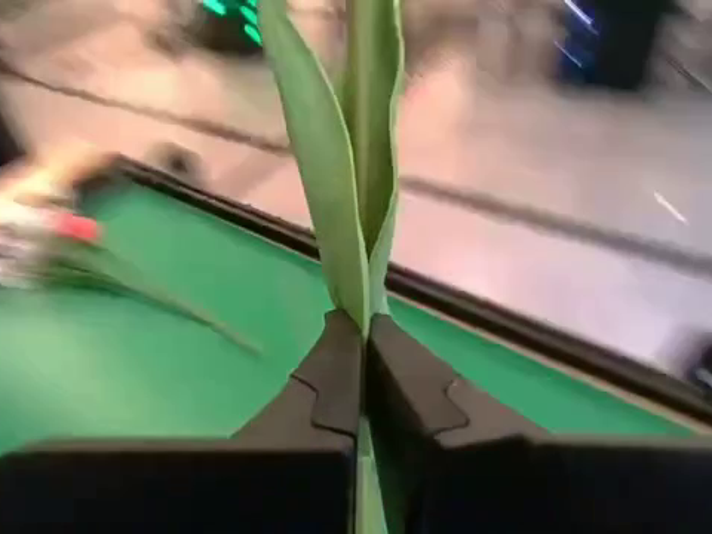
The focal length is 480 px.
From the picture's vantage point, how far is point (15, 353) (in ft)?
1.494

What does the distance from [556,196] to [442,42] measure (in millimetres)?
1903

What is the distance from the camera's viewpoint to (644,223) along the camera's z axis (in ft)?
6.126

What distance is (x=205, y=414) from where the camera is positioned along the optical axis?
1.293ft

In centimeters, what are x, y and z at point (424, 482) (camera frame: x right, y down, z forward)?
(0.9, 2.9, 6.6)

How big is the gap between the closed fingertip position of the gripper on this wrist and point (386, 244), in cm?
2.6

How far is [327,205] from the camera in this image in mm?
114

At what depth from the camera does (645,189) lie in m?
2.021

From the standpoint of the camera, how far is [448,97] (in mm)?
2764

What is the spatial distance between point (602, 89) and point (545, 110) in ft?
0.956

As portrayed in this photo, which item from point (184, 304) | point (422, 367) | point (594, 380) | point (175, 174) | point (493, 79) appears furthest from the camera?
point (493, 79)

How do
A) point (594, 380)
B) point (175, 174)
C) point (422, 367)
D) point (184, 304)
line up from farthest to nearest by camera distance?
point (175, 174) > point (184, 304) > point (594, 380) > point (422, 367)

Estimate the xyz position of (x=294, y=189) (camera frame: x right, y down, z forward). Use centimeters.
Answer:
(-27.8, -34.7, 213.9)

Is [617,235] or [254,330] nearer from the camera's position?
[254,330]

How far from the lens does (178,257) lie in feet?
1.812

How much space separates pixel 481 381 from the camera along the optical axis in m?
0.403

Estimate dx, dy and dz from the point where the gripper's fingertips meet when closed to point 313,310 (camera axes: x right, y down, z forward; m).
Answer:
(-0.042, 0.025, 0.366)

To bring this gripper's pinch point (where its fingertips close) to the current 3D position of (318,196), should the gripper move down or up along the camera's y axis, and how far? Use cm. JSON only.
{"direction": "up", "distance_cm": 3.5}

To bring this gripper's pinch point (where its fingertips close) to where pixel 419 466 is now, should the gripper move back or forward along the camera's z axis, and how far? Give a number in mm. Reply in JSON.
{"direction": "back", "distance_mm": 42}

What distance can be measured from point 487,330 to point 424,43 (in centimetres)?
340.5

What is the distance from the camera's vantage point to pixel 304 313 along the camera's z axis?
473mm

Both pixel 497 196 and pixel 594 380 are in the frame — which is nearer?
pixel 594 380

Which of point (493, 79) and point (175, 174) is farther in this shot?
point (493, 79)

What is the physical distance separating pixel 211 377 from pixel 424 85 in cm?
279.7

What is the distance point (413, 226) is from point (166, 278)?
57.84 inches

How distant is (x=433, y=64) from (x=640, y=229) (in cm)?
180.2

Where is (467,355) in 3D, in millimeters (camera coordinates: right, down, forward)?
(94, 75, 424)
